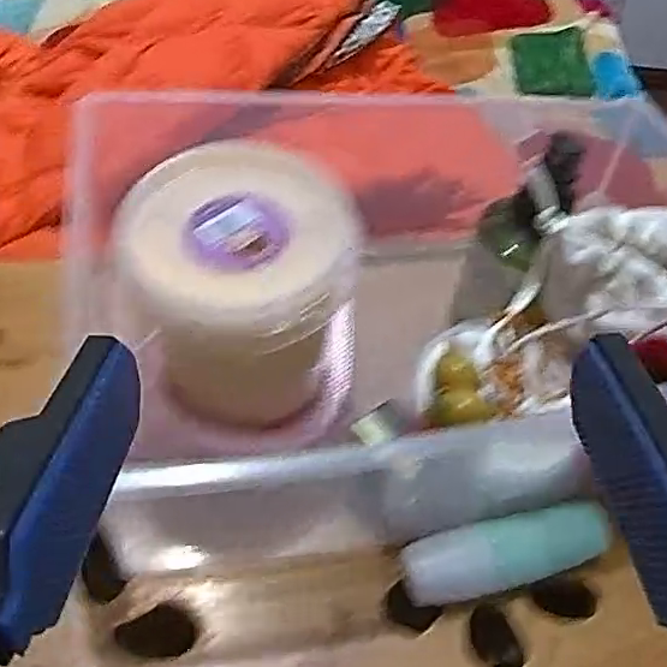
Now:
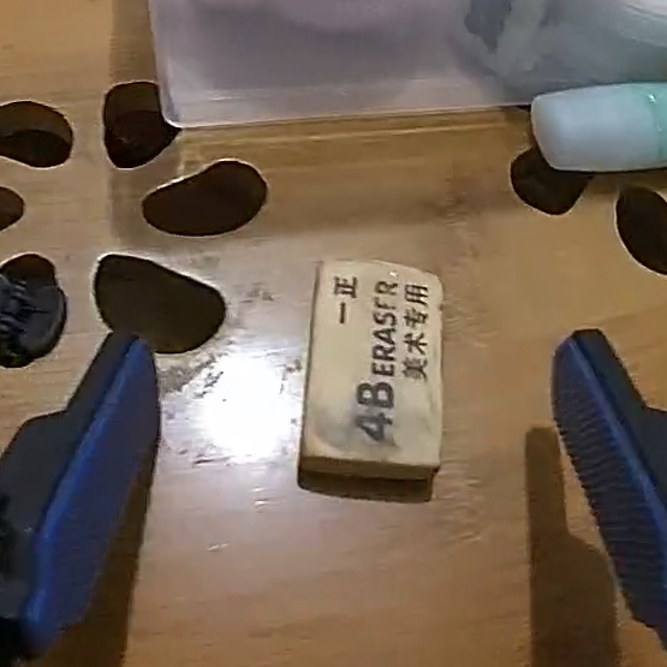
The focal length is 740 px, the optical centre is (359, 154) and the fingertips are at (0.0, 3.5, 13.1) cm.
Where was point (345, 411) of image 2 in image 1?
out of view
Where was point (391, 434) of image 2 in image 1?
out of view
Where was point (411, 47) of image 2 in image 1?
[310, 508]
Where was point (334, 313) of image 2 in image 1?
out of view
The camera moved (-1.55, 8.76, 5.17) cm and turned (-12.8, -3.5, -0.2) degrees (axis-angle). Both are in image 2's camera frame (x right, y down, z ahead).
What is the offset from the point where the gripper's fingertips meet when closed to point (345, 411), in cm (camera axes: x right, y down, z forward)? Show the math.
Match in image 1: out of view, so can't triangulate
Depth ≈ 11.7 cm
Right of the camera = (x - centre x) · depth / focal length = (345 - 359) · 11.7 / 740 = -0.2 cm
Down from the camera = (y - centre y) · depth / focal length = (411 - 154) · 11.7 / 740 = 4.1 cm
From the fingertips = (right, down, depth) - fingertips = (-0.2, 4.1, 11.7) - (0.0, 3.5, 13.1) = (-0.2, 0.6, -1.4) cm
Would closing now pinch that exact spot? yes
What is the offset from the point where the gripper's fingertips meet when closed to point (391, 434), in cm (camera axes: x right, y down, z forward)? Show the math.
Match in image 1: out of view, so can't triangulate
Depth ≈ 11.6 cm
Right of the camera ≈ 0.5 cm
Down from the camera ≈ 4.6 cm
From the fingertips = (right, down, depth) - fingertips = (0.5, 4.6, 11.6) - (0.0, 3.5, 13.1) = (0.5, 1.1, -1.5) cm
Would closing now pinch that exact spot? yes
